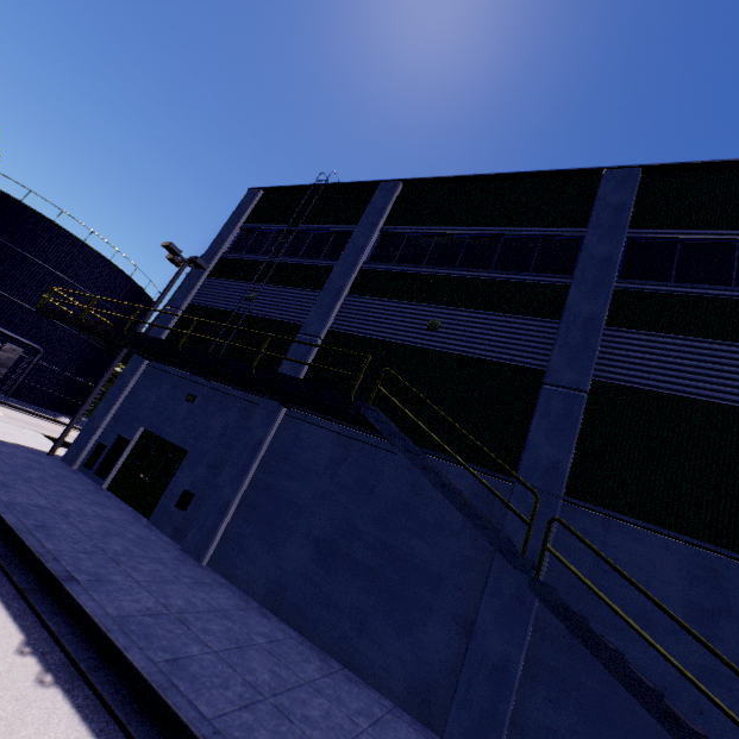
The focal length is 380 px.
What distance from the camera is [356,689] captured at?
7.49 meters

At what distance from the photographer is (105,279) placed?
1209 inches

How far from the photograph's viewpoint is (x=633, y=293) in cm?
965

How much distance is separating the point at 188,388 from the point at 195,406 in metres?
1.02

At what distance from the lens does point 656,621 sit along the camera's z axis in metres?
6.74

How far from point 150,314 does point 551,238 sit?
53.4 ft

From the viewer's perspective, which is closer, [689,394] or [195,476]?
[689,394]

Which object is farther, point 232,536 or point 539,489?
point 232,536

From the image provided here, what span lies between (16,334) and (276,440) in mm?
26721

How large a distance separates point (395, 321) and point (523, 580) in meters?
7.64

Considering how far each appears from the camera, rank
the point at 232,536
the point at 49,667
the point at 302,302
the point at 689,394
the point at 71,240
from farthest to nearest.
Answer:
the point at 71,240 > the point at 302,302 > the point at 232,536 > the point at 689,394 > the point at 49,667

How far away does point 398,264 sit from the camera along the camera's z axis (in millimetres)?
13293

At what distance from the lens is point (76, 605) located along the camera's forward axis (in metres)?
6.13

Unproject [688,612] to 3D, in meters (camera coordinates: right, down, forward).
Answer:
(5.55, 4.23, 6.65)

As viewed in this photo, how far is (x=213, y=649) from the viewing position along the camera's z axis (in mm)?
6606

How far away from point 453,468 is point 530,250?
708 centimetres

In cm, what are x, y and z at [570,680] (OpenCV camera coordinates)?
(359, 554, 681)

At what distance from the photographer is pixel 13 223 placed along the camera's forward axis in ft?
87.1

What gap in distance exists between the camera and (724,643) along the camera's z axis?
20.7 ft

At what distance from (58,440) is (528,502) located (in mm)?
17019

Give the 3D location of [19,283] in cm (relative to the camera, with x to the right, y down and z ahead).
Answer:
(-2452, -601, 2669)

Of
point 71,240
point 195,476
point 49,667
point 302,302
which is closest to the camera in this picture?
point 49,667

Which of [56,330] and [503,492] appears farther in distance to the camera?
[56,330]
